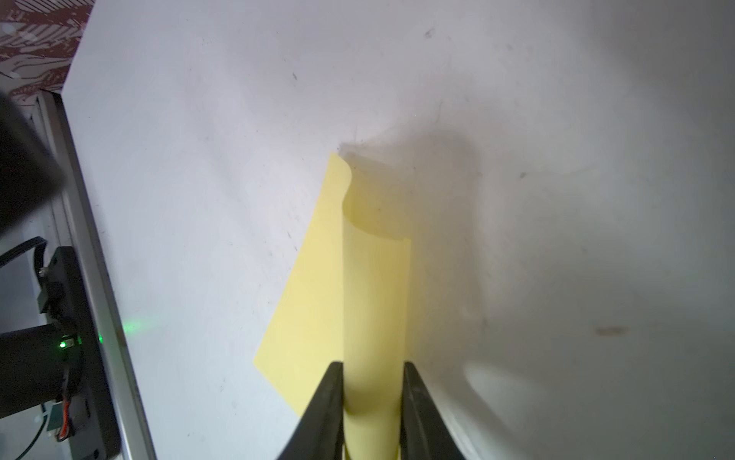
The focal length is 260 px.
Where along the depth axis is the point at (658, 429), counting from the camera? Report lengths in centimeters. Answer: approximately 7.3 cm
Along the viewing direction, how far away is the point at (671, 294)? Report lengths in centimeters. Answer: approximately 7.2 cm
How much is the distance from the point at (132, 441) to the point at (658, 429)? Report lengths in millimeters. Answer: approximately 325 mm
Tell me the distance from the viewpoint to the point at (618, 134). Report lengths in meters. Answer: approximately 0.077 m
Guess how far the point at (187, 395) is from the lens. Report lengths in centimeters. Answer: approximately 17.2 cm
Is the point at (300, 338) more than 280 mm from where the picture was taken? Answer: no
